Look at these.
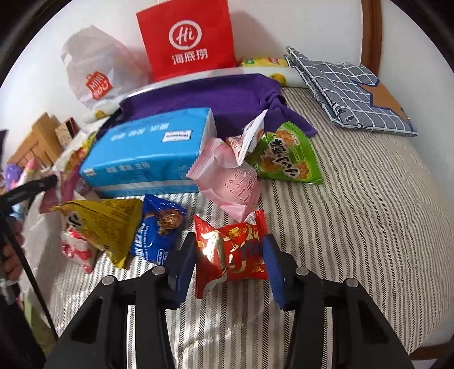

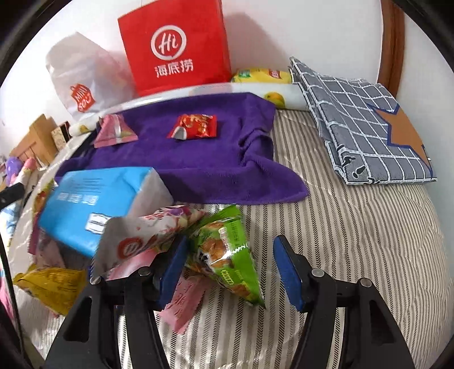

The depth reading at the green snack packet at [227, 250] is 4.0 inches.
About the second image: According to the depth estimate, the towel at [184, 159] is 8.4 inches from the camera.
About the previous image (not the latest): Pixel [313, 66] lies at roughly 10.6 inches from the camera.
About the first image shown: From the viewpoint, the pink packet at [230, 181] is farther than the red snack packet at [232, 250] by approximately 1.6 inches.
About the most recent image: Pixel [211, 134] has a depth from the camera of 9.2 inches.
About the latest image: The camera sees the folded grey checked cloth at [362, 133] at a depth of 7.7 inches.
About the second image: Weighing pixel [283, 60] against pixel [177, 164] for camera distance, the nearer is pixel [177, 164].
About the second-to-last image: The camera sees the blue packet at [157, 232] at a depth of 5.3 inches.
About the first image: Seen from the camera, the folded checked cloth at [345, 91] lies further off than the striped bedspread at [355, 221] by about 4.9 inches.
